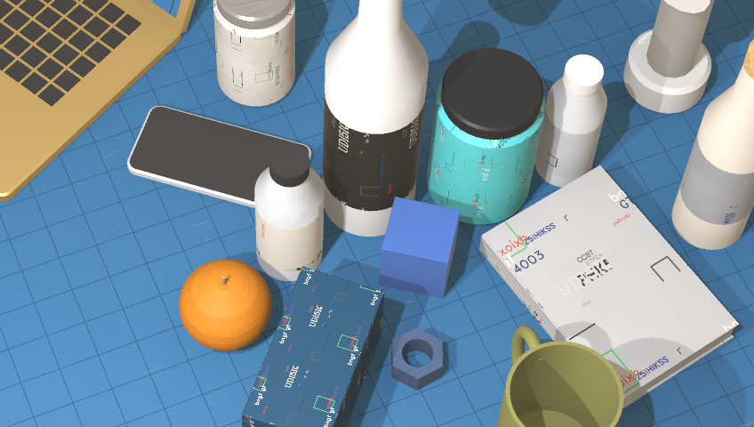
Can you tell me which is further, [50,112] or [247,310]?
[50,112]

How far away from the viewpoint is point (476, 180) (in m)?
1.472

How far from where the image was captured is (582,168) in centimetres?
153.8

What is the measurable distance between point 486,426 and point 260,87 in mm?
342

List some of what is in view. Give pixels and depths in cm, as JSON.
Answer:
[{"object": "jar", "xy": [485, 134], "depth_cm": 142.3}, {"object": "book", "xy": [608, 283], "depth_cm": 148.5}]

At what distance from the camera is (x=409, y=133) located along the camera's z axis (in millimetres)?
1416

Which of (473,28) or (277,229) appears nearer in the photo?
(277,229)

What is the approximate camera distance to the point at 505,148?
4.704 feet

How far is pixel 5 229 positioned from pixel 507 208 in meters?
0.403

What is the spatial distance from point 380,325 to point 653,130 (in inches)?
12.20

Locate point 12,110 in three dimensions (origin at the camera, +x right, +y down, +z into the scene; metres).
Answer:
(-0.301, -0.085, 1.561)

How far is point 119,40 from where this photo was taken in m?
1.601

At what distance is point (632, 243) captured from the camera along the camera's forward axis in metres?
1.505

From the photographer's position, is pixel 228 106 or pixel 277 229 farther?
pixel 228 106

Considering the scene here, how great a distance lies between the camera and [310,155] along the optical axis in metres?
1.556

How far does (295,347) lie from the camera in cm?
139.0

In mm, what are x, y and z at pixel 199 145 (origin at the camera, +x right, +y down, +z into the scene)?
(-146, -56, 1555)

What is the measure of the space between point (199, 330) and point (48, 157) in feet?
0.726
